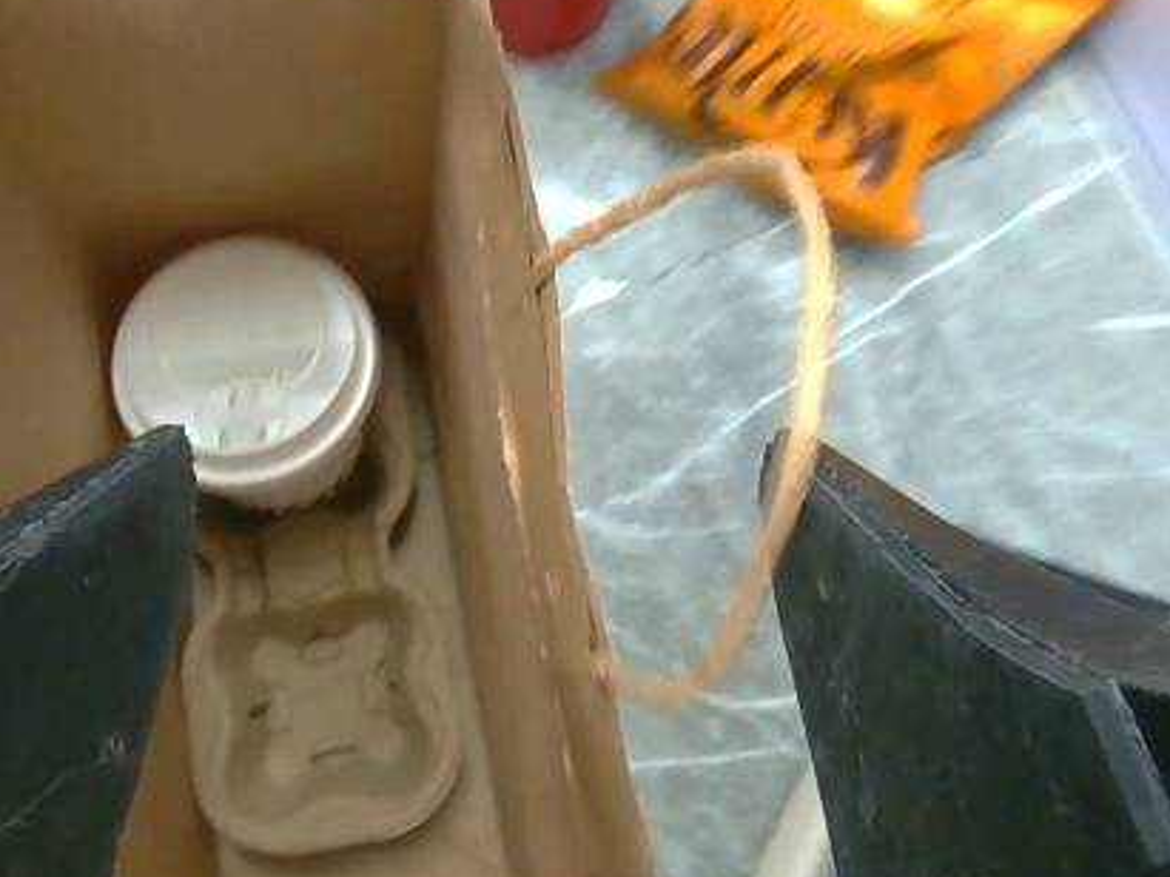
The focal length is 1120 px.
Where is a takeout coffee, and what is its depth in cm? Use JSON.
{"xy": [243, 365], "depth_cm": 37.9}
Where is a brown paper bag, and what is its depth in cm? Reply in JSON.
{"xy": [132, 66], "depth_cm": 28.1}
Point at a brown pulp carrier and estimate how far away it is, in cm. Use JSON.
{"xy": [331, 707], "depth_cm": 47.6}
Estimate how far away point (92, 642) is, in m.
0.113
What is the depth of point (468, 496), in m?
0.421
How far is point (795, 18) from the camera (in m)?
0.531
